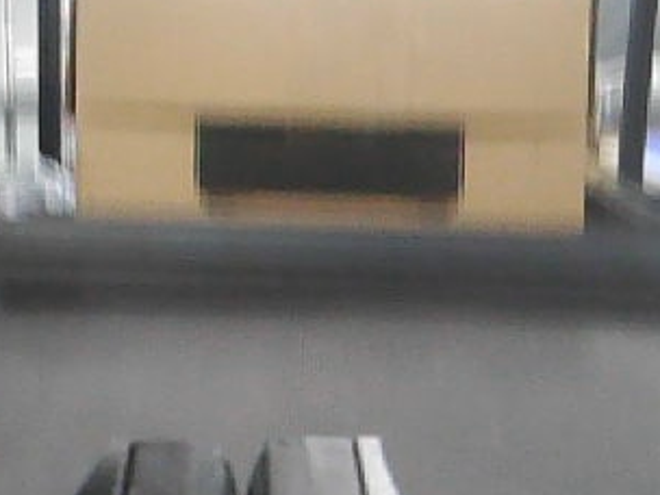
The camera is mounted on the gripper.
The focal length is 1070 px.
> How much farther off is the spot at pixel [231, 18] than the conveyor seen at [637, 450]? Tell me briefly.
Estimated 24.0 centimetres.
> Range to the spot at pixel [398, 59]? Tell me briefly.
92.9 centimetres or so.
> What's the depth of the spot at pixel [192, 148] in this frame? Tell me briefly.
Roughly 92.7 centimetres from the viewpoint.
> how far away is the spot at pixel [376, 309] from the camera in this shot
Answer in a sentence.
It's roughly 93.8 centimetres from the lens.
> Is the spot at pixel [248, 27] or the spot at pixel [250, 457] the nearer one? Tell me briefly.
Going with the spot at pixel [250, 457].
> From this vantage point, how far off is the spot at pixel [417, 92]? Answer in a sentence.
The depth is 93.4 centimetres.
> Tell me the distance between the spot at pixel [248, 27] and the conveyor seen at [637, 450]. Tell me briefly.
Approximately 46.9 centimetres.
